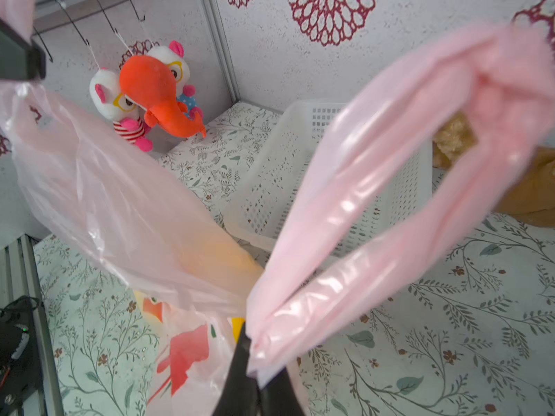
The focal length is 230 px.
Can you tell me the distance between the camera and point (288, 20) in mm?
543

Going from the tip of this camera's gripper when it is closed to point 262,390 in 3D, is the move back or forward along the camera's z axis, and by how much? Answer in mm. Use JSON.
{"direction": "back", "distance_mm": 30}

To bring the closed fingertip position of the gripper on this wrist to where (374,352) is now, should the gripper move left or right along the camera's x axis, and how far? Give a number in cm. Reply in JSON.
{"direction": "right", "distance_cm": 13.1}

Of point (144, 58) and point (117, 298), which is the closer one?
point (117, 298)

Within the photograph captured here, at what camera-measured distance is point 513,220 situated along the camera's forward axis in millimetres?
399

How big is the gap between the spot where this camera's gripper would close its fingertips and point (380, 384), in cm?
28.0

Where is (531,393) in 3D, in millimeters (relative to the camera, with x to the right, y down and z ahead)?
(269, 185, 277)

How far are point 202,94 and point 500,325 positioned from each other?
84.5 cm

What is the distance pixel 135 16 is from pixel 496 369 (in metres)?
0.885

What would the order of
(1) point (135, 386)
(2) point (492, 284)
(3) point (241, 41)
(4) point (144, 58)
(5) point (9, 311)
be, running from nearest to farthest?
(1) point (135, 386), (2) point (492, 284), (5) point (9, 311), (4) point (144, 58), (3) point (241, 41)

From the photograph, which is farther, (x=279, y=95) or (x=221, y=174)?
(x=279, y=95)

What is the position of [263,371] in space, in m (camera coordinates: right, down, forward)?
(-0.004, 0.045, 0.069)

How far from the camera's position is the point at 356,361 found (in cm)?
31.1

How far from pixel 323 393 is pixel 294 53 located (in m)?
0.645

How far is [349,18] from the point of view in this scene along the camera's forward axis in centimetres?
46.4

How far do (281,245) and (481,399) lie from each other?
1.139 ft

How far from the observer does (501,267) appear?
0.358 metres

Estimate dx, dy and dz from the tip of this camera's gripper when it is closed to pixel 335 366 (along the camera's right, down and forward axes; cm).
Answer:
(8.1, 14.1, 21.4)

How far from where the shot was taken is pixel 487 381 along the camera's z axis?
28.6 cm

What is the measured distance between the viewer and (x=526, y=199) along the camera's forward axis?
13.80 inches

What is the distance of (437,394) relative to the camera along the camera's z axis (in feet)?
0.933

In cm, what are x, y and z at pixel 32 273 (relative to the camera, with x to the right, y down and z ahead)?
(-55.0, 13.7, 47.5)

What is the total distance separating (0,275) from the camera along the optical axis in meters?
0.485

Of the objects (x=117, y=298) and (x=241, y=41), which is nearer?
(x=117, y=298)

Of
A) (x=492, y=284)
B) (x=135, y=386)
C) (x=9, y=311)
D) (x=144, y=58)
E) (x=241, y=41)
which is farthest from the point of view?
(x=241, y=41)

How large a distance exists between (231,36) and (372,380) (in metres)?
0.823

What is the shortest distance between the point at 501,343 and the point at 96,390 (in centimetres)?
54.4
